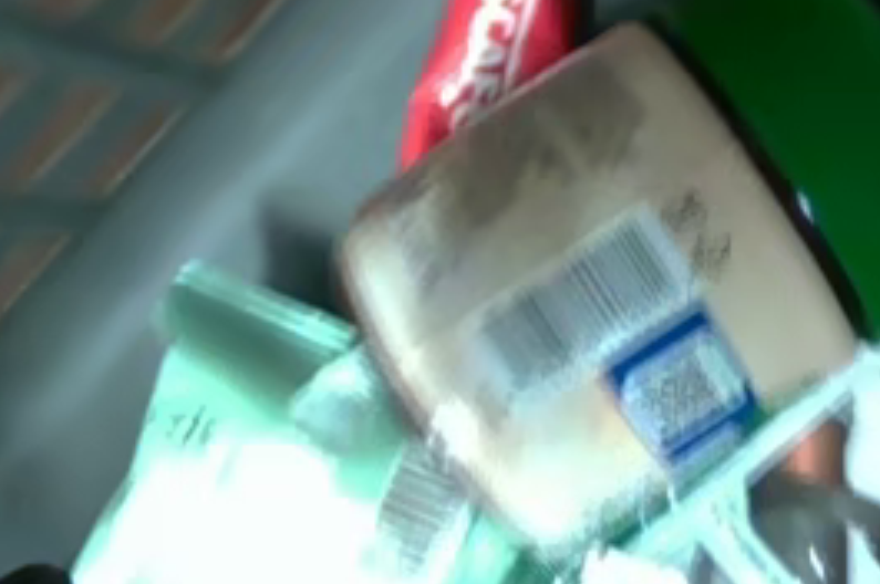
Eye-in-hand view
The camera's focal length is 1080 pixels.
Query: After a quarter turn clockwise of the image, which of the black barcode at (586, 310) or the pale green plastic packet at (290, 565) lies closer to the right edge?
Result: The black barcode
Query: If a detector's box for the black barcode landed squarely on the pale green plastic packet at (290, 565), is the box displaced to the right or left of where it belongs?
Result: Left
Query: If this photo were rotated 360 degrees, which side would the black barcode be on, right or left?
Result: Right
